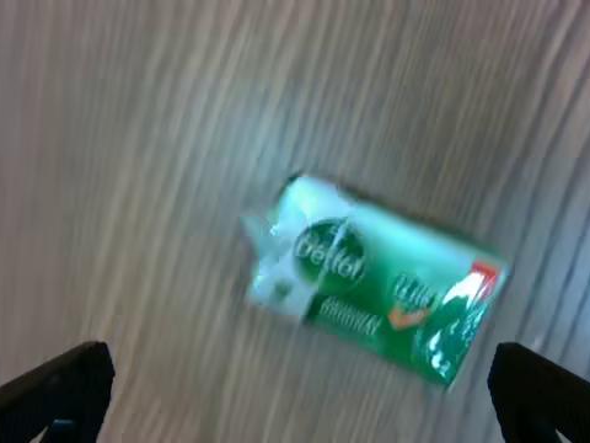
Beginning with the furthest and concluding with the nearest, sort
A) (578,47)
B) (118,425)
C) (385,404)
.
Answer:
(118,425), (385,404), (578,47)

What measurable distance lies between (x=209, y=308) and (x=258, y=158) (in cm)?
7.6

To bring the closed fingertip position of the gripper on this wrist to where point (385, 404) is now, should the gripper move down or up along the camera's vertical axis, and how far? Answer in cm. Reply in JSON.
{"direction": "down", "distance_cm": 4.9}

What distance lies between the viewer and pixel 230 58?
0.579 ft

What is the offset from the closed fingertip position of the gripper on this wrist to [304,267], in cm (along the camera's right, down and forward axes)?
(0.4, -1.7, 5.6)

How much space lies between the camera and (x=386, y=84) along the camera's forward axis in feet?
0.544

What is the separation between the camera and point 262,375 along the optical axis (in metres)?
0.192

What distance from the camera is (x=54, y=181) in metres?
0.200

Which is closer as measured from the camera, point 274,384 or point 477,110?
point 477,110

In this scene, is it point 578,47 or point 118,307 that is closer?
point 578,47

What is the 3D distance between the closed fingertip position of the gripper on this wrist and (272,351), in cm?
9.9

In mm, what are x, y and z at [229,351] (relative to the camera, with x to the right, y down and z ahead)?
(-32, 63, 193)

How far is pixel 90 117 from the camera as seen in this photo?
0.192 meters

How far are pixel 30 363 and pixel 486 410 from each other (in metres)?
0.233

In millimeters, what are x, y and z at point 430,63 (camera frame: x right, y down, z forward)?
(55, -64, 162)

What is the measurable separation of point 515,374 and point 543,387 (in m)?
0.010

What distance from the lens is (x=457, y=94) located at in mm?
161

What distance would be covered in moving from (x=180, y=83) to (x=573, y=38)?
163mm

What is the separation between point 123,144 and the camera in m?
0.191

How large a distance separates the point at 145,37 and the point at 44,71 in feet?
0.185

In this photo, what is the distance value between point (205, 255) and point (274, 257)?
1.96 inches

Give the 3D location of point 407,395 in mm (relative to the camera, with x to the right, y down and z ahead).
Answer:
(51, 79, 180)

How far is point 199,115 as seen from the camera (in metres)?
0.182

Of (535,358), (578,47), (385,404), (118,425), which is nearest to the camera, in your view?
(535,358)

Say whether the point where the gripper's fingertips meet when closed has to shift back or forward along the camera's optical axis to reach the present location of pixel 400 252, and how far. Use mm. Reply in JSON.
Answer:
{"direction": "forward", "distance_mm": 51}

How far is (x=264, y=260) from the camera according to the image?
155 millimetres
